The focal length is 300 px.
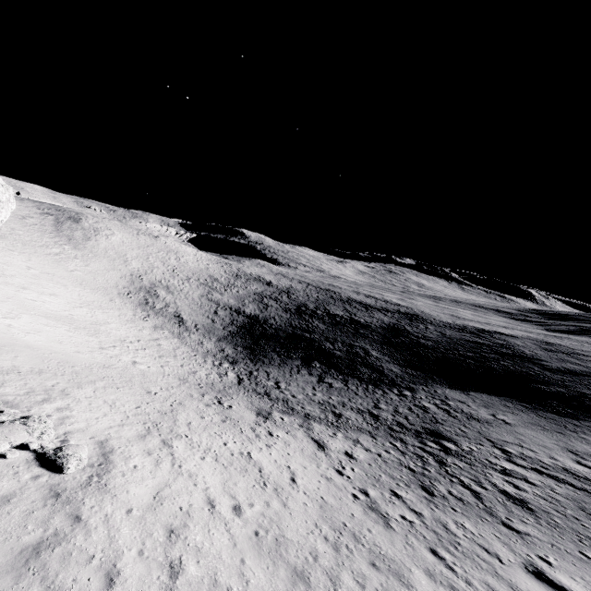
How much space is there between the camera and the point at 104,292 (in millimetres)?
48375

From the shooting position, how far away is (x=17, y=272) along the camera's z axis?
35906 mm

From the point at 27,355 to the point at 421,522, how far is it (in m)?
24.8

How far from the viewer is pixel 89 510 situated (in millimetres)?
8867

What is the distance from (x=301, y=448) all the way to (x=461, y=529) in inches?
358

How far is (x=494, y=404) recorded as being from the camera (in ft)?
107

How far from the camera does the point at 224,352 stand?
44.7m

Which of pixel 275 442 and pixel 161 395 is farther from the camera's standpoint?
pixel 161 395

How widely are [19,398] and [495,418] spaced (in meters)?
36.5

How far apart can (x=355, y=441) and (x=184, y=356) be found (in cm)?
2493

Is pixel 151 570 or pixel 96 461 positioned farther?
pixel 96 461

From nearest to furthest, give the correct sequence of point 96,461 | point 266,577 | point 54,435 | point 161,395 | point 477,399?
point 266,577
point 96,461
point 54,435
point 161,395
point 477,399

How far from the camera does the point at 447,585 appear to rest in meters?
9.36

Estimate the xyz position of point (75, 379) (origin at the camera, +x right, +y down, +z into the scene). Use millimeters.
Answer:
(-14452, 5545, 19391)

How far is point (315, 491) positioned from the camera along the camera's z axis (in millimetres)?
13758

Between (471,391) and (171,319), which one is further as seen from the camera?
(171,319)

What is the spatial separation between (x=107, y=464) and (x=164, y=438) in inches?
164

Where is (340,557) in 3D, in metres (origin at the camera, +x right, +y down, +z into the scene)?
(1.48, 8.64, 9.75)

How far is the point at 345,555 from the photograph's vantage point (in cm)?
991

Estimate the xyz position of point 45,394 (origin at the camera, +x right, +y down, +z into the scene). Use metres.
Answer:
(-13.43, 5.34, 15.89)

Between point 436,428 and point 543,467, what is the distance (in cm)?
725

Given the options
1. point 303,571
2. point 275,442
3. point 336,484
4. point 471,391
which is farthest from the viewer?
point 471,391

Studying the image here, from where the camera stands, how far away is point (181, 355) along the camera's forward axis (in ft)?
125
